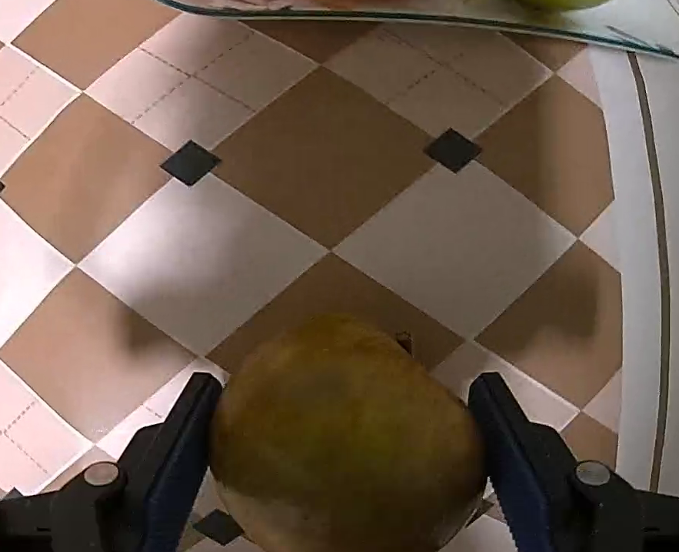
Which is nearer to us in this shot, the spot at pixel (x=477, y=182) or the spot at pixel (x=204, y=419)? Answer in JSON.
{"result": "spot at pixel (x=204, y=419)"}

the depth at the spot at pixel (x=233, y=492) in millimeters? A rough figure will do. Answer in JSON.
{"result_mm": 91}

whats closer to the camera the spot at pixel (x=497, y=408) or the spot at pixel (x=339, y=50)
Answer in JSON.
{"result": "spot at pixel (x=497, y=408)"}

